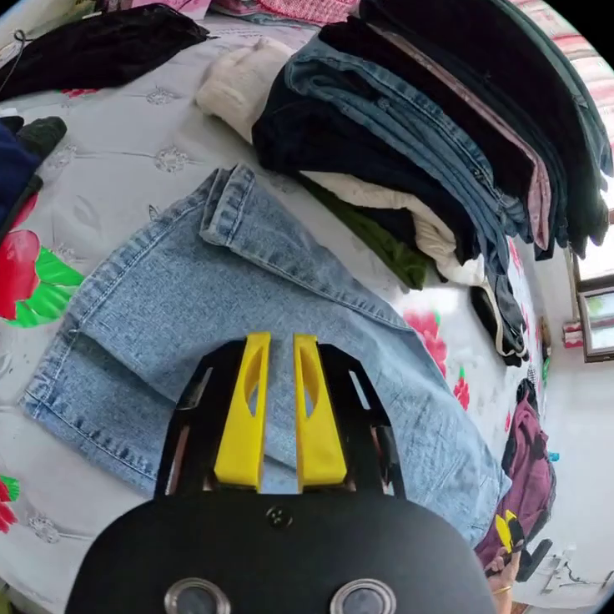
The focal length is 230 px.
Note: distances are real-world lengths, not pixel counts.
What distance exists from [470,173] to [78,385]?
1.229 feet

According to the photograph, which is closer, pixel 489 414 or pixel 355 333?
pixel 355 333

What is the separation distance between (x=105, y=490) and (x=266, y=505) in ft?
0.554

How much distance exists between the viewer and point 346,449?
0.065 metres

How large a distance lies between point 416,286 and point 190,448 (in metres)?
0.319

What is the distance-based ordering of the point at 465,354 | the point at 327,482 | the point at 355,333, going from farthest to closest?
the point at 465,354
the point at 355,333
the point at 327,482

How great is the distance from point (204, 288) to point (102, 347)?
8.5 cm

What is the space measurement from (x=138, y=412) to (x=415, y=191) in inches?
12.40

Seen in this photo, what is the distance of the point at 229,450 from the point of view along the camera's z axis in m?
0.060

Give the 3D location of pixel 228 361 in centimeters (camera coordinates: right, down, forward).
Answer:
(-3.4, 2.4, 9.7)

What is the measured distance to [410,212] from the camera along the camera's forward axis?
0.270m

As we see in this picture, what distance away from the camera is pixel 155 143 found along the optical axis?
0.170 meters

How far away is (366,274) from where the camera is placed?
274 mm

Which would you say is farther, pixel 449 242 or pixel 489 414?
pixel 489 414

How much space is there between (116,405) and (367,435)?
0.522 feet

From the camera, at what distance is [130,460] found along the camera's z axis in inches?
4.29

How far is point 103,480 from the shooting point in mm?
96

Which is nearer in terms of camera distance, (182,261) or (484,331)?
(182,261)

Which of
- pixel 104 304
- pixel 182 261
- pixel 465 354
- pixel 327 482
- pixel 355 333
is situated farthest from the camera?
pixel 465 354

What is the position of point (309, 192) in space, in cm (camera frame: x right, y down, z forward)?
(0.4, -13.1, 25.3)

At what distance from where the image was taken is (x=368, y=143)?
0.182 m

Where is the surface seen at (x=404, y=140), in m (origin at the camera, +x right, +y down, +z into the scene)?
(0.088, -0.149, 0.173)

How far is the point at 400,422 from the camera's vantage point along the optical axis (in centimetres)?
22.6
